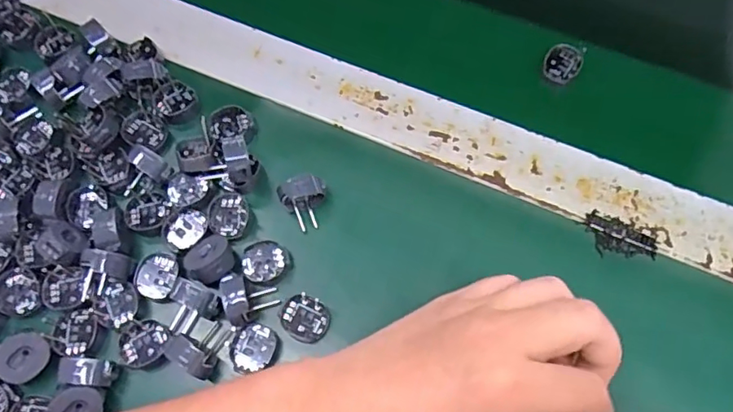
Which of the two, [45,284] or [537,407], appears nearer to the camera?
[537,407]

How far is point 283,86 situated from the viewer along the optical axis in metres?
0.38

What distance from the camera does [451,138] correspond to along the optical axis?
37.0cm

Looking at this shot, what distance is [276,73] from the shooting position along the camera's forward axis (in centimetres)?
38.6

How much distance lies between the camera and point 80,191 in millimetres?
349

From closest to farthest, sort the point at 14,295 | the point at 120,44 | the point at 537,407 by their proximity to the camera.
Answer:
the point at 537,407 → the point at 14,295 → the point at 120,44

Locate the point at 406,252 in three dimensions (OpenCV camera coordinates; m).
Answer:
(0.024, 0.029, 0.339)

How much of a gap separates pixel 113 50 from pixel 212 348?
0.696 feet

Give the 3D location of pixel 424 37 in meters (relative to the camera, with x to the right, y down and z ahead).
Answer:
(0.049, -0.142, 0.465)

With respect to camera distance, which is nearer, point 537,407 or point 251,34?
point 537,407

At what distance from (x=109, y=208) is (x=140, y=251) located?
0.03 m

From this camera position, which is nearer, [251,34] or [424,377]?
[424,377]

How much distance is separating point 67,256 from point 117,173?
0.06 meters

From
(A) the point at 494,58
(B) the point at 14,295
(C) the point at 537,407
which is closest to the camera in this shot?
(C) the point at 537,407

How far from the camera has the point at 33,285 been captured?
33.0 centimetres

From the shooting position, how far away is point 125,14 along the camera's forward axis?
39.7 cm

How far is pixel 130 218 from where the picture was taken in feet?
1.12

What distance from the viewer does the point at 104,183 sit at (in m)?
0.35

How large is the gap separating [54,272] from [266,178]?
0.14m

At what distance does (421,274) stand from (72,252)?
0.679ft

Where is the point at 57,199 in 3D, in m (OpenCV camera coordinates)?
(-0.188, -0.004, 0.336)

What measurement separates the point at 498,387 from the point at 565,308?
49 millimetres

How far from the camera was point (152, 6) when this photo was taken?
40.8cm
